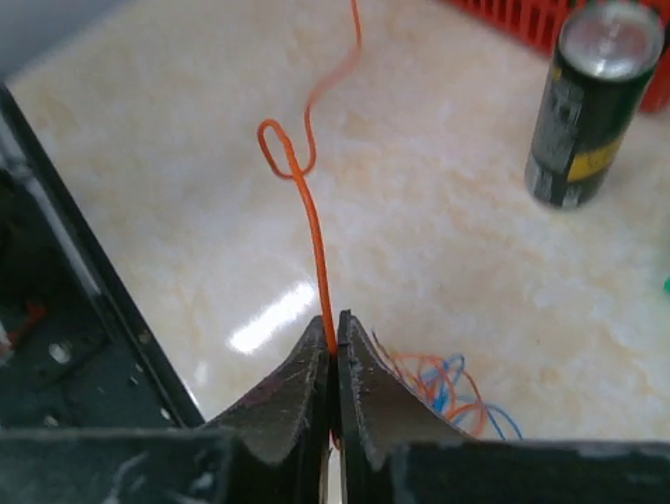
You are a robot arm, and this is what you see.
what is distance of the spot at pixel x=450, y=61 to the camera
Roughly is fine. Answer in a sentence. The distance between the camera and the spot at pixel x=450, y=61 comes out to 50 cm.
Relative to the camera, is the spot at pixel x=561, y=7 farther off than the spot at pixel x=395, y=87? No
Looking at this photo, what's the depth of the spot at pixel x=282, y=25? Roughly is fine. Answer in a sentence. The estimated depth of the spot at pixel x=282, y=25 from the camera is 56 cm.
The spot at pixel x=20, y=38 farther than the spot at pixel x=597, y=219 by? Roughly is fine. Answer in a sentence. Behind the spot at pixel x=597, y=219, at a greater camera distance, sits the spot at pixel x=20, y=38, by 22 cm.
Find the distance between the spot at pixel x=597, y=219 and the spot at pixel x=20, y=38. Roughly is fine. Answer in a sentence. The spot at pixel x=20, y=38 lies at a distance from the spot at pixel x=597, y=219 of about 63 cm.
Give me the depth of the spot at pixel x=381, y=288. Roughly is fine. Tell me briefly. The depth of the spot at pixel x=381, y=288 is 42 cm.
